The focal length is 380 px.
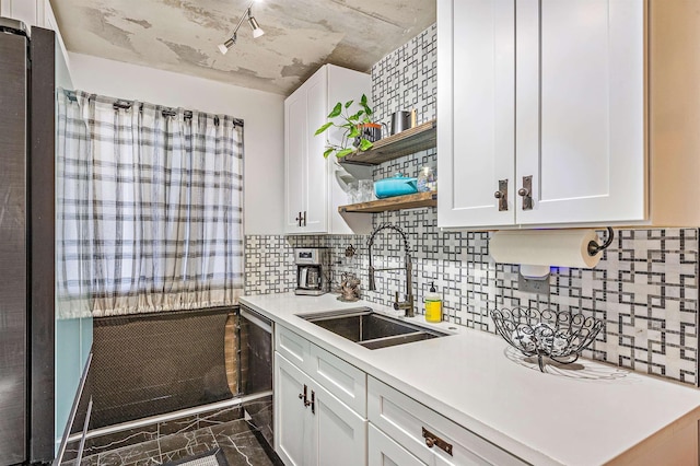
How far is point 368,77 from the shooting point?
8.36 ft

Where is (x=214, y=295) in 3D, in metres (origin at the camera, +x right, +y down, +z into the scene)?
(-0.96, 0.44, 2.67)

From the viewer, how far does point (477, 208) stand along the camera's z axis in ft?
4.32

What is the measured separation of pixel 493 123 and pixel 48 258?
51.7 inches

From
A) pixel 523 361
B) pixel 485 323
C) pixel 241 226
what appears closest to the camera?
pixel 523 361

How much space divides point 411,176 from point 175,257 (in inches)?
65.3

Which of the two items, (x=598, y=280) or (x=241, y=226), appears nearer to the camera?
(x=598, y=280)

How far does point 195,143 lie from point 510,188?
218 cm

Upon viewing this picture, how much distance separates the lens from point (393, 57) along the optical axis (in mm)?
2328

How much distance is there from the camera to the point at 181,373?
2582mm

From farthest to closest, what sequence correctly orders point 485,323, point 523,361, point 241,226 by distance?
point 241,226 → point 485,323 → point 523,361

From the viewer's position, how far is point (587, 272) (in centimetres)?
133

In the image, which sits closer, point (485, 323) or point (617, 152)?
point (617, 152)

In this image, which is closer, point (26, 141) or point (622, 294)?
point (26, 141)

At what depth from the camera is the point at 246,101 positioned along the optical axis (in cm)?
290

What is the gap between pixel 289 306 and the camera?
93.1 inches

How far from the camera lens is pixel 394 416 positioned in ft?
3.88

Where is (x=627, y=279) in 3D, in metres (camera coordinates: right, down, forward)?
(0.90, 0.15, 1.22)

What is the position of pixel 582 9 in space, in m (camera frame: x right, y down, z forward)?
(0.62, -0.60, 1.01)

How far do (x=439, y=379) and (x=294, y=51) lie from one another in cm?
207

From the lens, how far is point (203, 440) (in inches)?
96.9

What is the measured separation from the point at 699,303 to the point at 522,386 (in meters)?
0.55

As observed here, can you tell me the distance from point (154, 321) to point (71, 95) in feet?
5.47
